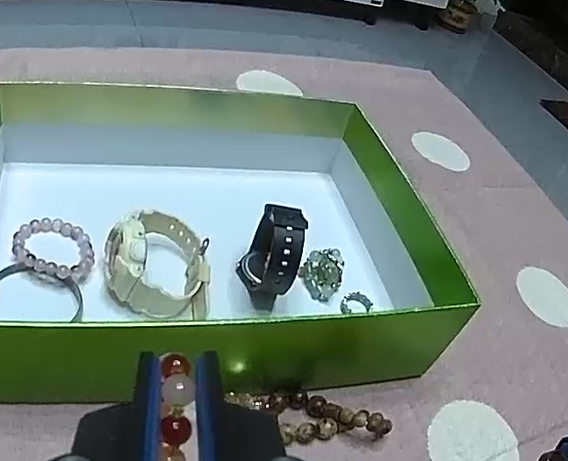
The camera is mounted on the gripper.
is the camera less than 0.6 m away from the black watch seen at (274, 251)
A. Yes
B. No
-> A. Yes
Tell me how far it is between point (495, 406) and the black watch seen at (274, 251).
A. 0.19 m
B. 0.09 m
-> A. 0.19 m
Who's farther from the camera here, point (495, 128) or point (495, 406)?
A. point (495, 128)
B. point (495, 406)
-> A. point (495, 128)
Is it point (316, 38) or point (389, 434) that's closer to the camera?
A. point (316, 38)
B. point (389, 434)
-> B. point (389, 434)
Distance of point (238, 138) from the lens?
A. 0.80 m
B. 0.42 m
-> B. 0.42 m
